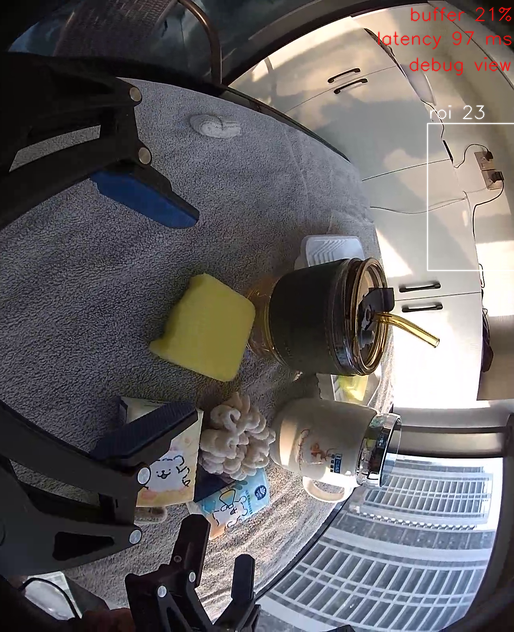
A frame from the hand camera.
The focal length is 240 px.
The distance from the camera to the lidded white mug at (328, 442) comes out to 19cm.
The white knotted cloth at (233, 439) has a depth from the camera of 15cm.
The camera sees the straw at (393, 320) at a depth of 16cm.
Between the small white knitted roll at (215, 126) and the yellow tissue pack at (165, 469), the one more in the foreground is the yellow tissue pack.
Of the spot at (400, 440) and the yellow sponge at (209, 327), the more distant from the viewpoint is the spot at (400, 440).
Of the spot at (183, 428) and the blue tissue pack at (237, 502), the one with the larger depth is the blue tissue pack at (237, 502).
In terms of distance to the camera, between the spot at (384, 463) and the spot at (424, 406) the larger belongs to the spot at (424, 406).
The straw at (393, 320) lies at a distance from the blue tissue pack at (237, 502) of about 19cm.
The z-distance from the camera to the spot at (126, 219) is 14cm.
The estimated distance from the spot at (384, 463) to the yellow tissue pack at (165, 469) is 18cm.
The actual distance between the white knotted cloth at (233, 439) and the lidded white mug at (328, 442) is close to 9cm.
